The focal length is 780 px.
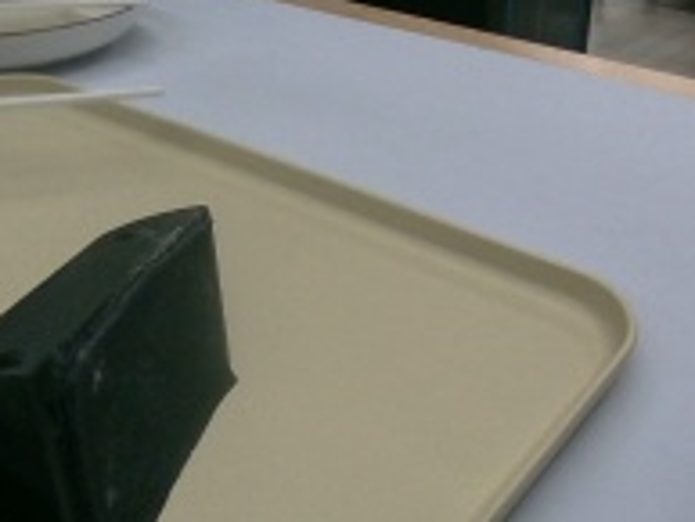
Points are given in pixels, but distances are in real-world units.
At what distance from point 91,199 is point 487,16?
136.4 cm

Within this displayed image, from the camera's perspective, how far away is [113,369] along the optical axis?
0.254 ft

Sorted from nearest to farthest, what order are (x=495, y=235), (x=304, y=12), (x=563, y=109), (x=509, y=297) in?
(x=509, y=297), (x=495, y=235), (x=563, y=109), (x=304, y=12)

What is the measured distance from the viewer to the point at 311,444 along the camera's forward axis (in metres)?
0.221

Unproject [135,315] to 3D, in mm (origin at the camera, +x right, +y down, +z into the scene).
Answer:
(-20, 5, 81)

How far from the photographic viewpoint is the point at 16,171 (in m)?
0.379

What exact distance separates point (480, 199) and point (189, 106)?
0.189m

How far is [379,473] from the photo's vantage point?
21.0cm

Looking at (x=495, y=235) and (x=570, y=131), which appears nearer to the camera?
(x=495, y=235)

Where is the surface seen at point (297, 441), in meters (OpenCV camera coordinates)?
(-0.013, 0.050, 0.223)

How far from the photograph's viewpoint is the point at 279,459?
218 millimetres

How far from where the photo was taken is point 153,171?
0.374 meters

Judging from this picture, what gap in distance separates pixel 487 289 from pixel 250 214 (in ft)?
0.359

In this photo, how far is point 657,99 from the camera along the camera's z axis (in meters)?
0.443

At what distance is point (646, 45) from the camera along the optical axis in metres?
2.658

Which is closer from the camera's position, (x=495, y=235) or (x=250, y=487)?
(x=250, y=487)

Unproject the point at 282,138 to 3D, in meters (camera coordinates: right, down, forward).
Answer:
(-0.031, -0.062, 0.410)

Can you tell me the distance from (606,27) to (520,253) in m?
2.870

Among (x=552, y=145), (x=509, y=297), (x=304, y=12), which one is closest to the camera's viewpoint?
(x=509, y=297)

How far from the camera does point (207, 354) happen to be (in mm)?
96

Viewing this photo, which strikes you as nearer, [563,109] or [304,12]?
[563,109]

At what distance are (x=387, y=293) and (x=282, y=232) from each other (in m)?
0.062

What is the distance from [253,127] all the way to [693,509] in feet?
0.988
